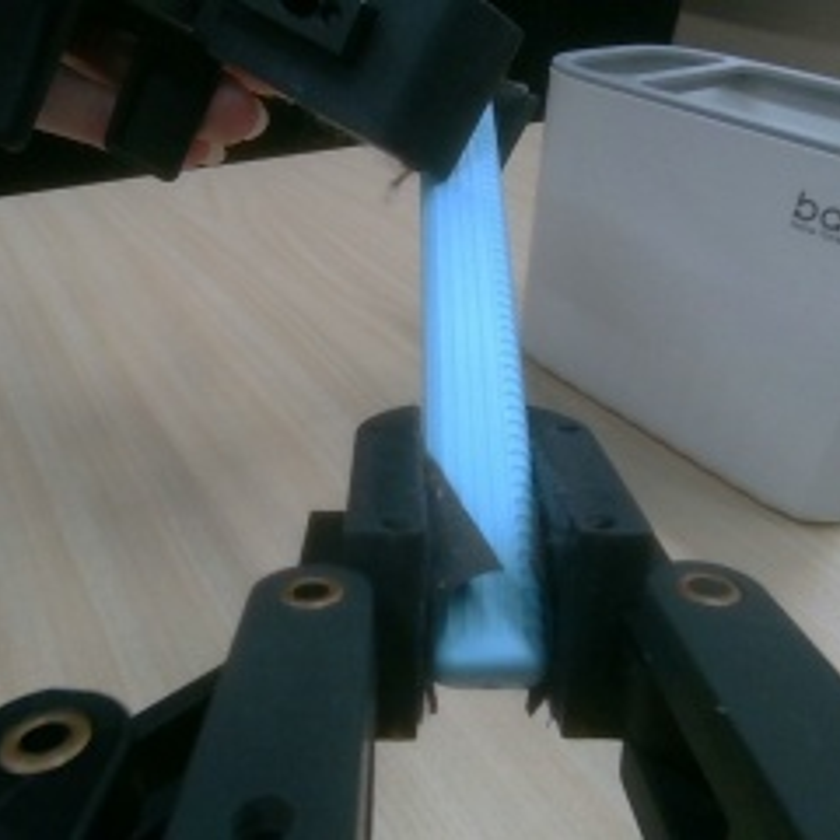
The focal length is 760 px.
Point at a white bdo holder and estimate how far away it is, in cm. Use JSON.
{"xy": [778, 316], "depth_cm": 21.7}
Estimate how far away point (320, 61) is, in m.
0.121
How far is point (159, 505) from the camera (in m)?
0.234
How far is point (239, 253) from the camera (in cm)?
37.9
